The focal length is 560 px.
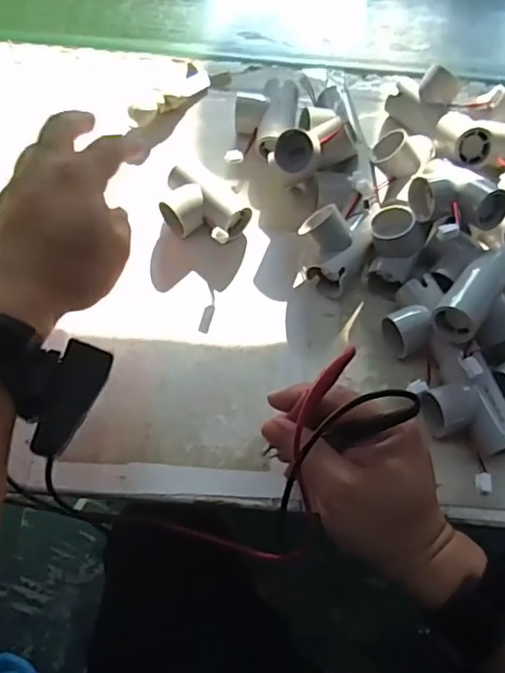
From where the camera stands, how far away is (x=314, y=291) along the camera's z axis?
463 mm

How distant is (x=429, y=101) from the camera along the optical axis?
52.5 centimetres

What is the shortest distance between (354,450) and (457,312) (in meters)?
0.13

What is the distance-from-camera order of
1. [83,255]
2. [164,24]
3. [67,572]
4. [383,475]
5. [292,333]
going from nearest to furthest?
[383,475], [83,255], [292,333], [164,24], [67,572]

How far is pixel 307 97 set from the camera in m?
0.55

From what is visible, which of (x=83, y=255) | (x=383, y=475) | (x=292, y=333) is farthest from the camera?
(x=292, y=333)

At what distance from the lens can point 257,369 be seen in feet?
1.44

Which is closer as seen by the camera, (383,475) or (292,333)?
(383,475)

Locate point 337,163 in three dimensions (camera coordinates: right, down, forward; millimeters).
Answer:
(74, -149, 487)

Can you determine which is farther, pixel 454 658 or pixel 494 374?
pixel 494 374

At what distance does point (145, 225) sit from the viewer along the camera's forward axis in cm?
50.3

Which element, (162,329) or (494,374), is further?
(162,329)

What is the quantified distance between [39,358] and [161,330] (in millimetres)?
140

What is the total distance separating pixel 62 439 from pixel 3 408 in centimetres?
3.9

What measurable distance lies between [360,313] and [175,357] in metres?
0.15

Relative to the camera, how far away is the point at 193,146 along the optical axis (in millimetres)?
550

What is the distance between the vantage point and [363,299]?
1.513 ft

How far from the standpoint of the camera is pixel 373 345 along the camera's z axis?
443 mm

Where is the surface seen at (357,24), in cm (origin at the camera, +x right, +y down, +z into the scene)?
(11.9, -34.9, 63.9)

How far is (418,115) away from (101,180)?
1.056ft

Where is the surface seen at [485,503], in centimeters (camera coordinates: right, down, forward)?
(16.6, 11.9, 38.0)

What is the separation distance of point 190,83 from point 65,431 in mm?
386

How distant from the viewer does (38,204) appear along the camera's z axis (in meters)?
0.35
